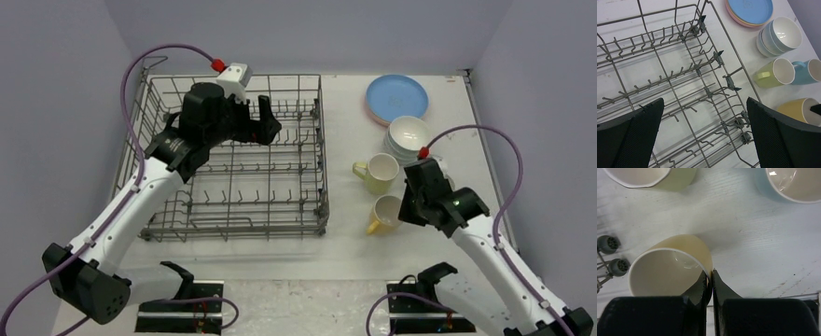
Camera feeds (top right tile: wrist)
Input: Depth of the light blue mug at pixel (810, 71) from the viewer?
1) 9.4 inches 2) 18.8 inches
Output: 2)
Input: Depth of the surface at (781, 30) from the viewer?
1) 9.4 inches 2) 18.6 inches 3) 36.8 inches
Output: 2)
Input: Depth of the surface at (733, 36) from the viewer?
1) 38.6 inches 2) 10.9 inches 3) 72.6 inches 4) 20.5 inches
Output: 4)
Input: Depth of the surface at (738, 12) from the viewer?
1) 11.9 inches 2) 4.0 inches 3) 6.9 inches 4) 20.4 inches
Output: 4)
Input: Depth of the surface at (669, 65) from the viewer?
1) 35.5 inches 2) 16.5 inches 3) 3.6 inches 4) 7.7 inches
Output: 2)
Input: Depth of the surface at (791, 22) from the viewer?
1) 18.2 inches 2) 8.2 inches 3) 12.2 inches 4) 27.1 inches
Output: 1)
